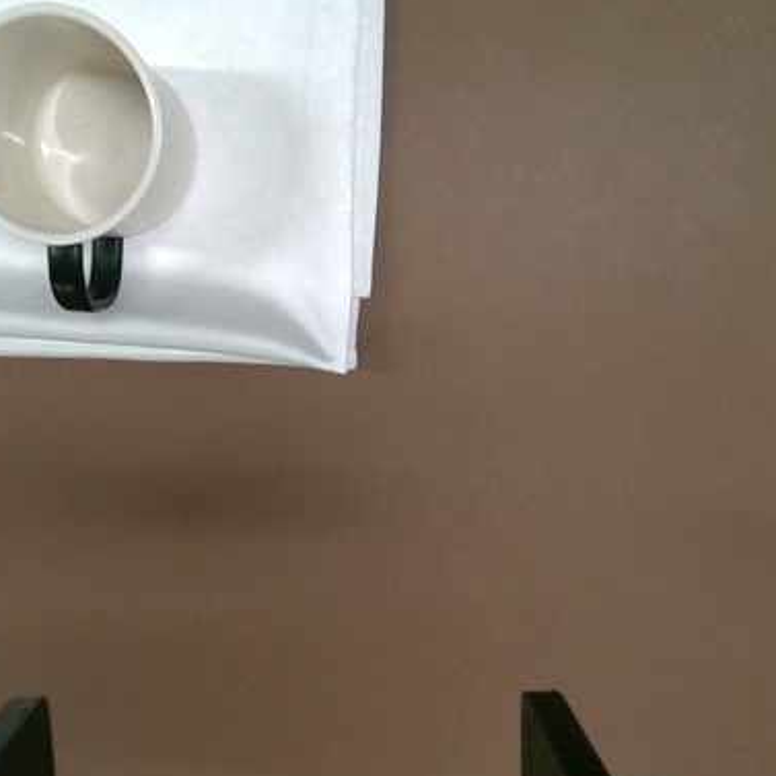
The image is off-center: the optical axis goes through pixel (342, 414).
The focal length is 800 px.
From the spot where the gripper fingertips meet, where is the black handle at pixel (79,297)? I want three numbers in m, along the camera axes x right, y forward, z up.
(-0.112, 0.207, 0.115)
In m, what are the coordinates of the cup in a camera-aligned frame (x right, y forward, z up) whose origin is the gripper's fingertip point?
(-0.129, 0.245, 0.200)
